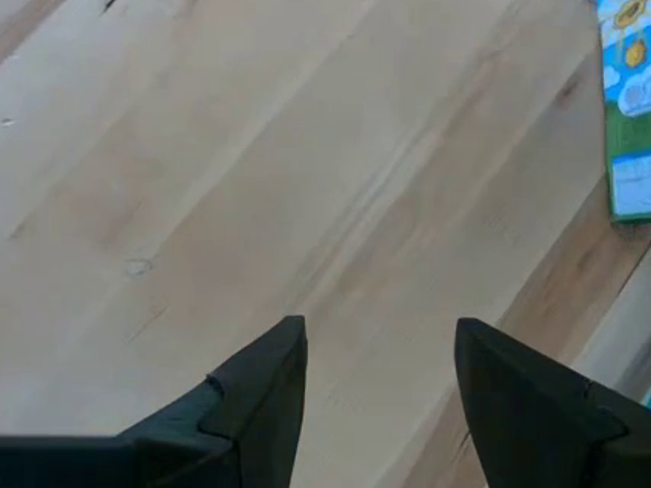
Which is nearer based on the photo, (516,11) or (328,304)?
(328,304)

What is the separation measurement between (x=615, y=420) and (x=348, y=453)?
171 millimetres

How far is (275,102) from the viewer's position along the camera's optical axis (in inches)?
8.39

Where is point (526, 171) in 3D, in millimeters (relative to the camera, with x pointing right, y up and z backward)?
(97, 35, -234)

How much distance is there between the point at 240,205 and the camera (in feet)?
0.69

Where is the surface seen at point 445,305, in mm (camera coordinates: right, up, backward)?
(56, -28, -224)

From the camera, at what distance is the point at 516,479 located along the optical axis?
7.6cm

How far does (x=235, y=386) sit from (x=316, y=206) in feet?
0.49

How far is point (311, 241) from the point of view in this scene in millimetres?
214

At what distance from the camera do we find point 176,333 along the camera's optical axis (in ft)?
0.67

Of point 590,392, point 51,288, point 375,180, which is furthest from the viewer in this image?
point 375,180

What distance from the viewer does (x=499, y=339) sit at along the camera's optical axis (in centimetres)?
9.2

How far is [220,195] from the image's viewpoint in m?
0.21

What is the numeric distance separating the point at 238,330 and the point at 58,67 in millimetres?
126

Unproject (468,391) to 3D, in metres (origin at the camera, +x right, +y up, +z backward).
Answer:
(0.028, -0.029, -0.095)

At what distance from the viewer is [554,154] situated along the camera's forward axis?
0.778ft

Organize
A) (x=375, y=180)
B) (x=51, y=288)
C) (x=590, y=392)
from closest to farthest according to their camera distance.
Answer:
1. (x=590, y=392)
2. (x=51, y=288)
3. (x=375, y=180)

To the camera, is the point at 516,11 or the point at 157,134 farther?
the point at 516,11

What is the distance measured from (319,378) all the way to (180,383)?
58mm

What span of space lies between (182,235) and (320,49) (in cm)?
10.0

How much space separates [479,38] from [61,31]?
180 mm

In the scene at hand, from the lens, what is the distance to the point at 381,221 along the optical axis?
0.22 metres

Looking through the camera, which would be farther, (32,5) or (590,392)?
(32,5)
